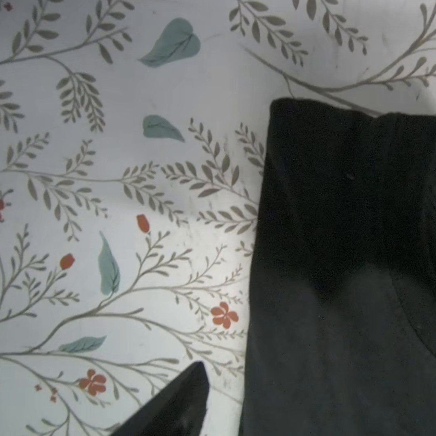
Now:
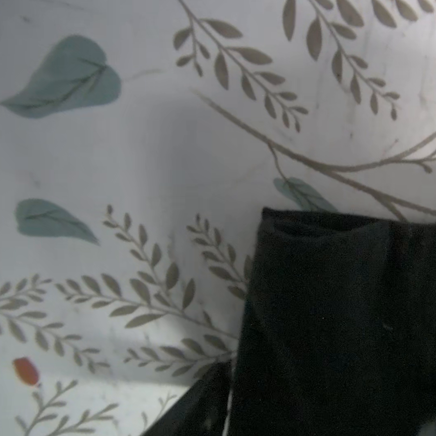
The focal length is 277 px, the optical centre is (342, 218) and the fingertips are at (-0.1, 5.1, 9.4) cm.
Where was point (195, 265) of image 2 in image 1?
[239, 156]
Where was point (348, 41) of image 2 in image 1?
[333, 5]
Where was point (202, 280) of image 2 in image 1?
[243, 166]
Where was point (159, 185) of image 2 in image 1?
[219, 104]
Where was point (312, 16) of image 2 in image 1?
out of view
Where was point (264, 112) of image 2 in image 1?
[281, 55]
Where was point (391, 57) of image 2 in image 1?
[361, 13]
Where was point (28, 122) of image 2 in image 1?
[152, 70]
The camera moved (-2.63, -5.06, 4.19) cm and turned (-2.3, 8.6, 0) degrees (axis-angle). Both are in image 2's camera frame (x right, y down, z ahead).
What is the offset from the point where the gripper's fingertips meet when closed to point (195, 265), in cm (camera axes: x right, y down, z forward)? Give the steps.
In image 1: (239, 156)
Lens distortion: small
Corrected for the turn = (239, 156) rotated by (2.3, -8.6, 0) degrees = (187, 139)
Shift in y = 139 - 265 = -126 px
Pixels from centre = 139 - 218 = -79 px
Depth = (focal length * move down - pixels from centre * move ahead) / shift = (277 * (-5.06) - (-79) * 4.19) / (-126) = (-1401.62 - (-331.01)) / (-126) = -1070.61 / (-126) = 8.5 cm
Right of the camera = (x - centre x) * depth / focal length = (195 - 342) * 8.5 / 277 = -4.5 cm
Down from the camera = (y - centre y) * depth / focal length = (265 - 218) * 8.5 / 277 = 1.4 cm
From the fingertips = (right, down, depth) - fingertips = (-4.5, 1.4, 8.5) - (-0.1, 5.1, 9.4) = (-4.4, -3.7, -0.9) cm
If I closed now, would that point be between the fingertips? no
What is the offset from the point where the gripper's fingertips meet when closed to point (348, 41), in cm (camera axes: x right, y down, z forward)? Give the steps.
In image 1: (333, 5)
Lens distortion: small
Corrected for the turn = (333, 5) rotated by (2.3, -8.6, 0) degrees = (290, -17)
Shift in x = 290 - 348 = -58 px
Pixels from centre = 290 - 342 = -52 px
Depth = (focal length * move right - pixels from centre * move ahead) / shift = (277 * (-2.63) - (-52) * 4.19) / (-58) = (-728.51 - (-217.88)) / (-58) = -510.63 / (-58) = 8.8 cm
Right of the camera: about 0.2 cm
Down from the camera: about -5.3 cm
From the fingertips = (right, down, depth) - fingertips = (0.2, -5.3, 8.8) - (-0.1, 5.1, 9.4) = (0.3, -10.4, -0.6) cm
If I closed now, would that point be between the fingertips? no
